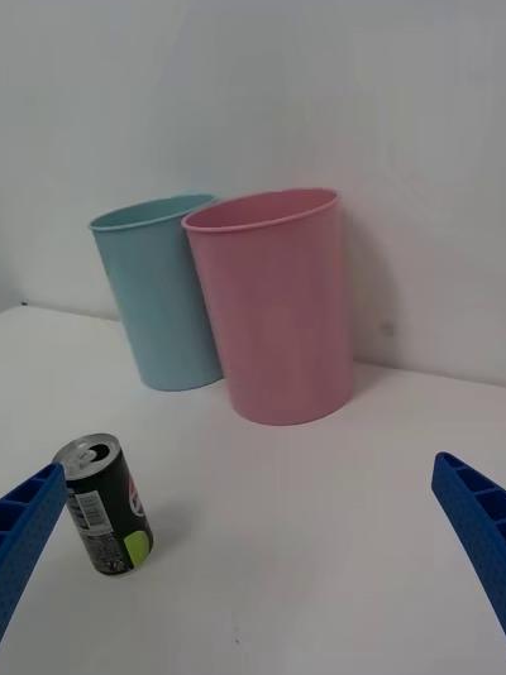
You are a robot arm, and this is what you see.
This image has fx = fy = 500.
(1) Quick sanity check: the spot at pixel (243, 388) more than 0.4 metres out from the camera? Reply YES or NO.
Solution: YES
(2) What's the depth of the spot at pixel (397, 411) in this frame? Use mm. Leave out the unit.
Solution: 531
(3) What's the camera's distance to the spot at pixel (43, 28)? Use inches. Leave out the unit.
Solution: 27.7
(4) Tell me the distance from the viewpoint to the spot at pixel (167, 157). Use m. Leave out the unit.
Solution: 0.677
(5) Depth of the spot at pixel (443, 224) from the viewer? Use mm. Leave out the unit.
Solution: 504
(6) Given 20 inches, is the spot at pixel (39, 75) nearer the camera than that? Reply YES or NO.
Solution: NO
